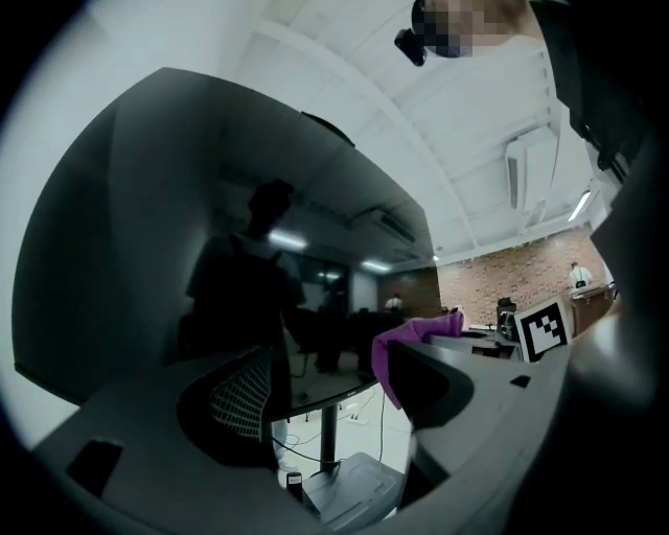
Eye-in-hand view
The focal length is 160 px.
Prompt: The spot at pixel 399,195 is how far from the camera? Tell me briefly.
Response: The spot at pixel 399,195 has a depth from the camera of 64 cm.

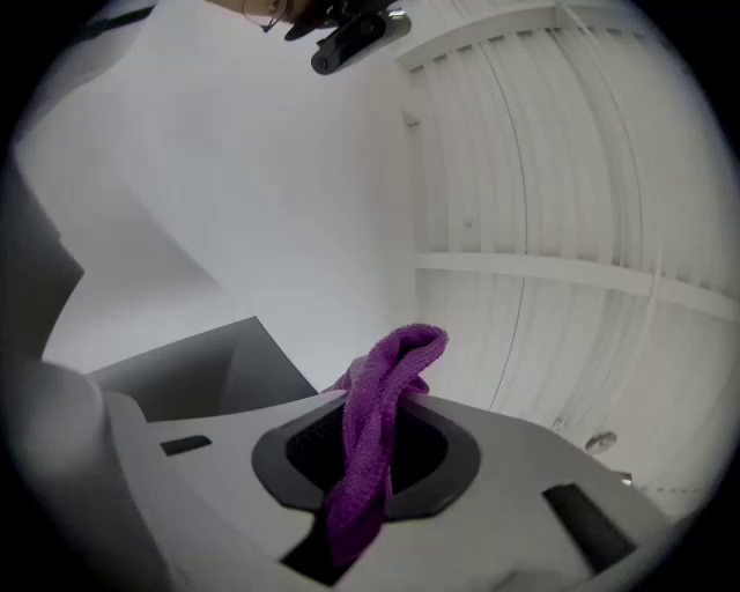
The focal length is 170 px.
Prompt: The spot at pixel 300,290 is how far from the camera? Tell me briefly.
Response: The spot at pixel 300,290 has a depth from the camera of 69 cm.

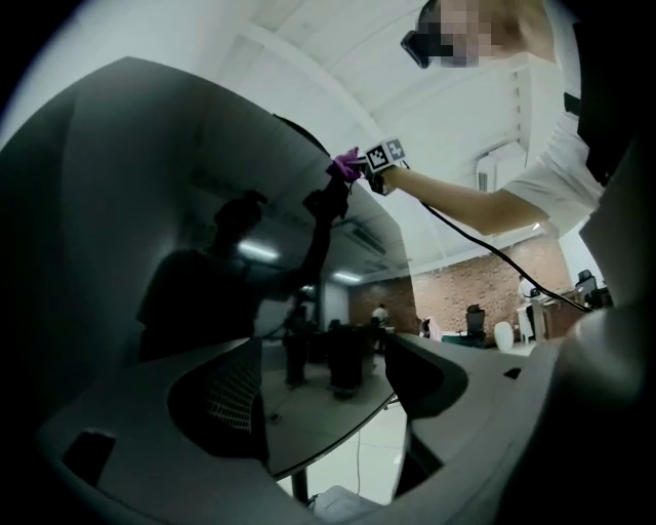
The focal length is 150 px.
Prompt: The spot at pixel 378,169 is how far from the camera? Tell me briefly.
Response: The spot at pixel 378,169 has a depth from the camera of 35 cm.

